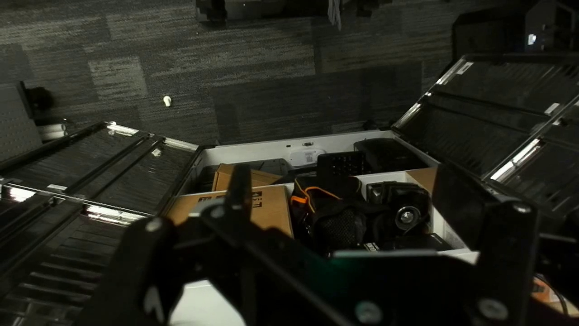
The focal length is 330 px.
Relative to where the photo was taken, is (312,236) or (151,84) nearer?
(312,236)

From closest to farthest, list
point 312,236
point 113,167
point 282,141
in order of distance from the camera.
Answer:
point 312,236
point 113,167
point 282,141

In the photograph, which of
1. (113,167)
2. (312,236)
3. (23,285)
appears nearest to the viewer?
(23,285)

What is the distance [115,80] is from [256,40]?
2.305 feet

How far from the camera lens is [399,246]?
81.1 centimetres

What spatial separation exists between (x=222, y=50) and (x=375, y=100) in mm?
772

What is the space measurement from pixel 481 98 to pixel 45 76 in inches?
73.14

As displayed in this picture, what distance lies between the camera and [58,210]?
724mm

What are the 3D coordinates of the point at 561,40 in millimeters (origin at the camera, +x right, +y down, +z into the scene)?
(924, -409, 1134)

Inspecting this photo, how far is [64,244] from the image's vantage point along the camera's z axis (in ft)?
2.11

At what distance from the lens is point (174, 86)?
1594mm

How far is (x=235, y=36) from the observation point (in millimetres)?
1532

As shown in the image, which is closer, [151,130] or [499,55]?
[499,55]

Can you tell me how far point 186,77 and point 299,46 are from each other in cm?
55.9

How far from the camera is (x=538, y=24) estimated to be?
1.13 meters

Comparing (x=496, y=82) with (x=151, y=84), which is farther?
(x=151, y=84)

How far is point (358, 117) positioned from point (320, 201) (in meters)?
0.90

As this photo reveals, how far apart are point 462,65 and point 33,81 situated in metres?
1.93

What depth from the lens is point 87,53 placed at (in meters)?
1.54

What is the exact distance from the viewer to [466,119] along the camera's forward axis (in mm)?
1075

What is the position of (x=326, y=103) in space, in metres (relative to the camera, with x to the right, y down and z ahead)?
(0.166, -0.275, 1.625)

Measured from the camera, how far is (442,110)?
1.23 metres

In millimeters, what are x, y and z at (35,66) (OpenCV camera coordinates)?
(-1203, -432, 1544)
